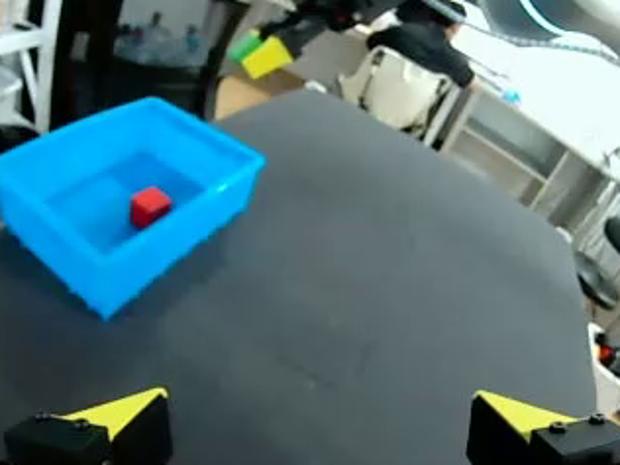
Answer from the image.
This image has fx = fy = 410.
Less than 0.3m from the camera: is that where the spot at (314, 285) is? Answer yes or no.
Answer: No
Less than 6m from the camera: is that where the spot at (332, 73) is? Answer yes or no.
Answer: Yes
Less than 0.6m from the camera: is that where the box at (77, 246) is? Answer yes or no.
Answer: Yes
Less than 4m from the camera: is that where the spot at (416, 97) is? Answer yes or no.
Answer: Yes
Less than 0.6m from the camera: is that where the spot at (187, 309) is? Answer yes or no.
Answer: Yes
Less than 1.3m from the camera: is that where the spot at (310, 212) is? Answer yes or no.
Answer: Yes
